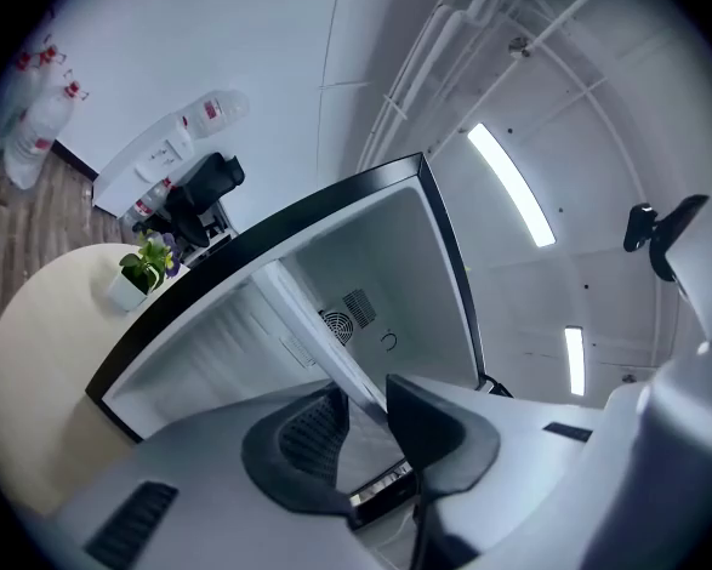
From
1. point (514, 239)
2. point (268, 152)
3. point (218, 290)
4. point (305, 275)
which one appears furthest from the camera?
point (514, 239)

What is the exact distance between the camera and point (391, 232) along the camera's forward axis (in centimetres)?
25.8

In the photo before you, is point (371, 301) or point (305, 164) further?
point (305, 164)

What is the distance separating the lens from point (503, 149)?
100.6cm

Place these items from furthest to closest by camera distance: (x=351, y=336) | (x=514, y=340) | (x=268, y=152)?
(x=514, y=340)
(x=268, y=152)
(x=351, y=336)

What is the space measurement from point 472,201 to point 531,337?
8.840ft

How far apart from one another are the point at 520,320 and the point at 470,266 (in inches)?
55.75

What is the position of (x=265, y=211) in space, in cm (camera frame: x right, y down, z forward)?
(-151.6, -122.1, 278.0)

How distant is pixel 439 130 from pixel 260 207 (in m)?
2.922

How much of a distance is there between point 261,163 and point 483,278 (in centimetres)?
393.1

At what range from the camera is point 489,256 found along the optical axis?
2617mm

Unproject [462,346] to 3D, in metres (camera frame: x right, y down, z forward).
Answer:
(0.171, 0.099, 0.259)

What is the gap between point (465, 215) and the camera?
2.609 metres

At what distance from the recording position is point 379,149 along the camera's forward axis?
2.111 metres

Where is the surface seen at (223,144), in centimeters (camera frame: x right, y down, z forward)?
(-132.0, -138.7, 134.0)

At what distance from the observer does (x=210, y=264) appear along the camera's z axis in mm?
117

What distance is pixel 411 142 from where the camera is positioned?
2359 millimetres

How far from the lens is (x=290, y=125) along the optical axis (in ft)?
5.329

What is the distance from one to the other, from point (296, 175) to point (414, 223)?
9.594 ft

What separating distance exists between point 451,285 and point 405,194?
122 mm

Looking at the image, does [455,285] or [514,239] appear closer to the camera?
[455,285]

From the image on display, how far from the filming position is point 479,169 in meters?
1.959

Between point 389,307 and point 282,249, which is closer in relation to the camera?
point 282,249
